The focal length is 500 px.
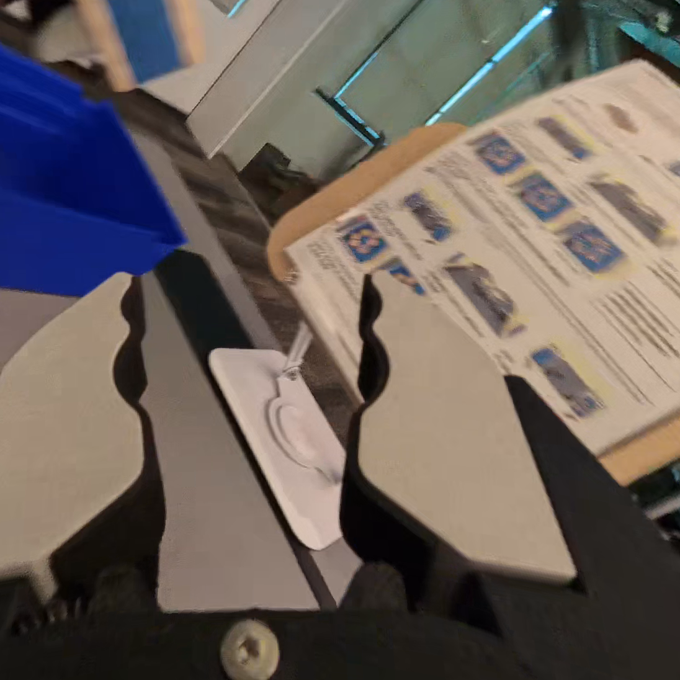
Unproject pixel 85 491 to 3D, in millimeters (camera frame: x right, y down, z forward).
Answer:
(-36, 21, 67)

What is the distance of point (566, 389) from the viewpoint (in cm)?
42.1

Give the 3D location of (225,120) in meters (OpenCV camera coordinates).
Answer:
(-0.819, -1.550, 3.316)

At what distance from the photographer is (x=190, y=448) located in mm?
425

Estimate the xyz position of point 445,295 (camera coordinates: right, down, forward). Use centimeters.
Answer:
(8.5, -4.0, 45.0)

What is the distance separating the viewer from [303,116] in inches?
165.65

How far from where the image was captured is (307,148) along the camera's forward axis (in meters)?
4.57

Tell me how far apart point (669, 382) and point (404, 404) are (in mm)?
393

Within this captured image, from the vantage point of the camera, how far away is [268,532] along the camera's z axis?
44.5cm

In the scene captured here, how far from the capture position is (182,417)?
0.44 meters

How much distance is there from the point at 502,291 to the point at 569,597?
39.9cm

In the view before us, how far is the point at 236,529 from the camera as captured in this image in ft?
1.36

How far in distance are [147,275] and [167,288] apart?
0.03 meters

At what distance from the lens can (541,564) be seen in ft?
0.23

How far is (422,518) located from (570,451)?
2.9 centimetres

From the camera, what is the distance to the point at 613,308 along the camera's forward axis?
1.419 ft
